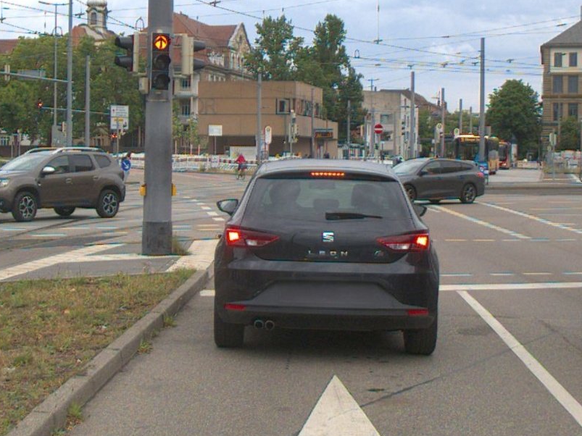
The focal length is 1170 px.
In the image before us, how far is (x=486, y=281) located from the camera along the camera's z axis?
14.8 metres

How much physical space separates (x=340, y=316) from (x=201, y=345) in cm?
120

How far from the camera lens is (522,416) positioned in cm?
711

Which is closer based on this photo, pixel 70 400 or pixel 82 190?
pixel 70 400

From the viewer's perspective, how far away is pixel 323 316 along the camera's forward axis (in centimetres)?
863

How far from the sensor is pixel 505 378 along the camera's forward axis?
8.24 meters

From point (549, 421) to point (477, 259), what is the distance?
11.3 metres

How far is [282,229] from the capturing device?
8.68 meters

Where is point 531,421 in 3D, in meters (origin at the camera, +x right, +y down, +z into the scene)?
(1.41, 1.13, 7.01)

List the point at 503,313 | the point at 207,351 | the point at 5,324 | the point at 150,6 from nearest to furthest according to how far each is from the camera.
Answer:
the point at 207,351 → the point at 5,324 → the point at 503,313 → the point at 150,6

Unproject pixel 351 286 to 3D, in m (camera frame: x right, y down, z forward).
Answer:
(0.44, 0.47, 8.57)

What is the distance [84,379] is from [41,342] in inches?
60.5

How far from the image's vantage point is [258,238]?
870cm

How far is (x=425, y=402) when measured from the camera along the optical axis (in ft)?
24.1

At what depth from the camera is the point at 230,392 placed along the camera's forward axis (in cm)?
756

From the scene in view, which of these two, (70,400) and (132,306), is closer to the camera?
(70,400)

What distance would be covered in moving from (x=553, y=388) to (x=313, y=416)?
1.92 metres

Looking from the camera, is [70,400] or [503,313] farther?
[503,313]

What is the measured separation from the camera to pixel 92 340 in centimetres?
867

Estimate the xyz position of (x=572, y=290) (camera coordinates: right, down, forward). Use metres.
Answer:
(3.31, 0.80, 14.06)

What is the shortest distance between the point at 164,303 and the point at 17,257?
279 inches

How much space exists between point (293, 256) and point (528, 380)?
1830mm

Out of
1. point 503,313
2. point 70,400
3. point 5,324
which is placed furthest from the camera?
point 503,313
